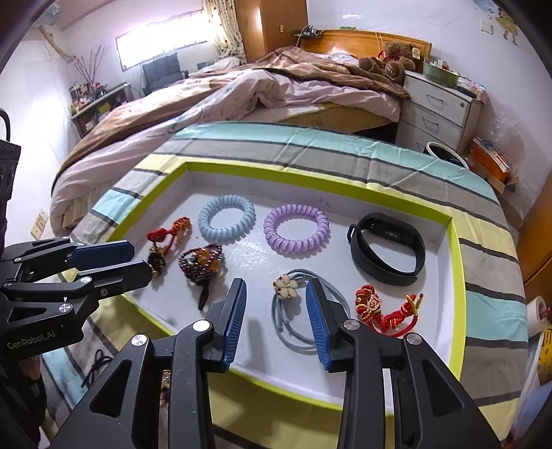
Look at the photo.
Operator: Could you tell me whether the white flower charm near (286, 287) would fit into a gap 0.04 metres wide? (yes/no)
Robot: Yes.
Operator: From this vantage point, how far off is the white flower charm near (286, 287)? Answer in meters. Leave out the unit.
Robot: 0.133
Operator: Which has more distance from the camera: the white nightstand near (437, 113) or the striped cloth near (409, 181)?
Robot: white nightstand
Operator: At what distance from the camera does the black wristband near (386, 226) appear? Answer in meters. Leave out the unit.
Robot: 0.153
